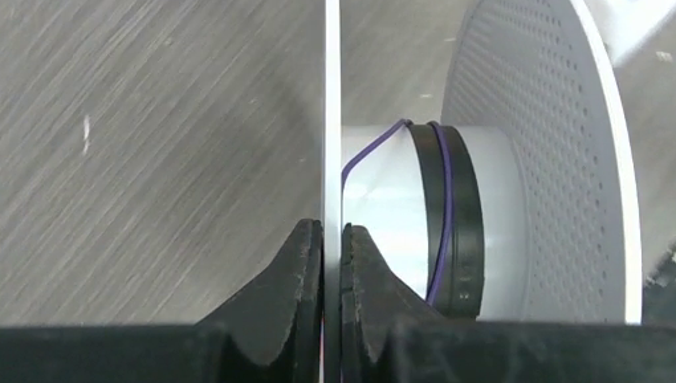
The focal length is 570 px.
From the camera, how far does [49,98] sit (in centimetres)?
38.1

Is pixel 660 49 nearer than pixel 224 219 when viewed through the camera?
No

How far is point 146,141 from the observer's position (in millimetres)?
388

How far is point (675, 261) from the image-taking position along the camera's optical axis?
428mm

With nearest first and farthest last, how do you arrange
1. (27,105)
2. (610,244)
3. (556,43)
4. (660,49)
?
(610,244)
(556,43)
(27,105)
(660,49)

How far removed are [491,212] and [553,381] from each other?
15.1 centimetres

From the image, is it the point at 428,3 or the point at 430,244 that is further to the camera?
the point at 428,3

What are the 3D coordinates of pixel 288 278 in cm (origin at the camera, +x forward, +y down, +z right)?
(10.1, 1.5, -0.9)

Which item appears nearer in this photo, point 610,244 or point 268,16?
point 610,244

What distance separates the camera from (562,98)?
0.154 meters

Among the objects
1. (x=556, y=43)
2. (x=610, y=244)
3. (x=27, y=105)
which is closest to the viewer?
(x=610, y=244)

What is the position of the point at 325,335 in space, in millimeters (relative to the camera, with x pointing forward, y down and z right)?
(108, 27, -2)

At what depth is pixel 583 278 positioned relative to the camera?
0.141 meters

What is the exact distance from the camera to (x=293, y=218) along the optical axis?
400 millimetres

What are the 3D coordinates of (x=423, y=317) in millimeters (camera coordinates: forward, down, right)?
(84, 18, 12)

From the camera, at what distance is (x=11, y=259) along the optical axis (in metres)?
0.382

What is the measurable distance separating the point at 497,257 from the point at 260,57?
0.869 ft

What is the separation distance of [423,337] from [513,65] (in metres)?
0.171

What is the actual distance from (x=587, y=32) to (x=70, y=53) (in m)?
0.346

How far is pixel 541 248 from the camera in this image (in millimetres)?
167

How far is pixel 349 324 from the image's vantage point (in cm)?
8.4

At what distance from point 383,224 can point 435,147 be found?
0.108 feet
